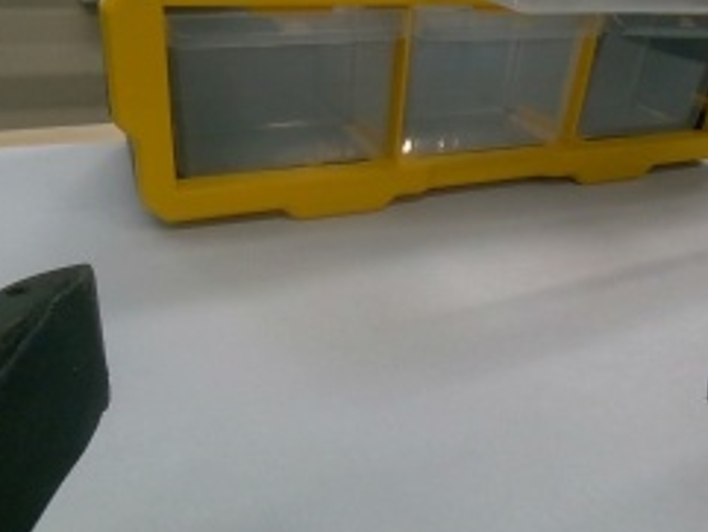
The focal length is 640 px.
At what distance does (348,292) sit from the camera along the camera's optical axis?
0.284m

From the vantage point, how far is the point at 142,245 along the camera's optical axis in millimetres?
305

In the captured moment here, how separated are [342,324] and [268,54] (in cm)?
13.6

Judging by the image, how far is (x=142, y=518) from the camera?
0.181 metres

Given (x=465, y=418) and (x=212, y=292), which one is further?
(x=212, y=292)

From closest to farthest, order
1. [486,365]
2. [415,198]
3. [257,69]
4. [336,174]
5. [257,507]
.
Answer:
[257,507] → [486,365] → [257,69] → [336,174] → [415,198]

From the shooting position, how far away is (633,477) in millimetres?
206

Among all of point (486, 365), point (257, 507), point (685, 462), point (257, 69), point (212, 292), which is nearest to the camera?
point (257, 507)

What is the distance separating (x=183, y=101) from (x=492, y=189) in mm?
189

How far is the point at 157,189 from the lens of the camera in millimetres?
302

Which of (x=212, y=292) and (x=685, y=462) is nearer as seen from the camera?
(x=685, y=462)

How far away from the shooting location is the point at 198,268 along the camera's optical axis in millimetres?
292

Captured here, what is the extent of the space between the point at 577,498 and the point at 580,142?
0.860 feet

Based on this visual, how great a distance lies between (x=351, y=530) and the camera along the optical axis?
0.599 feet

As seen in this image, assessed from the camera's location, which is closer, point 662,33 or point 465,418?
point 465,418

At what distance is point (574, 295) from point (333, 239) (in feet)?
0.389

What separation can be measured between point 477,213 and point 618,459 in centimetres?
17.7

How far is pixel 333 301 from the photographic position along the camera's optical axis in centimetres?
27.9

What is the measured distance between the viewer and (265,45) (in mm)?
289

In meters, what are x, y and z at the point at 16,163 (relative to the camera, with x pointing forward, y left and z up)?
(0.375, 0.202, 0.062)

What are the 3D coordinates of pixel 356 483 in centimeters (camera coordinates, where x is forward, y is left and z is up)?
(19.7, -0.1, -6.6)

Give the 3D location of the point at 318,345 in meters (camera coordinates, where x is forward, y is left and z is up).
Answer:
(0.252, 0.014, -0.031)

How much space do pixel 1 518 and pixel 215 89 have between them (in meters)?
0.261
